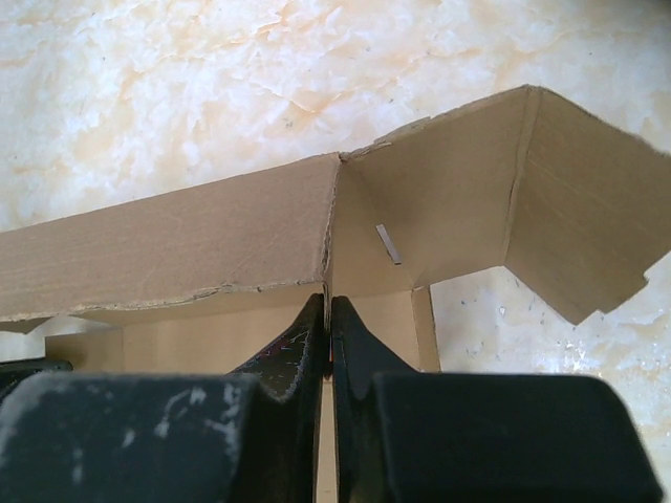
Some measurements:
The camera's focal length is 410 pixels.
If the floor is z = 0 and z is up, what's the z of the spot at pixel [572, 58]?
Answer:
0 mm.
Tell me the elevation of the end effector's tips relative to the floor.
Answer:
160 mm.
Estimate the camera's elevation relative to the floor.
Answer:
303 mm.
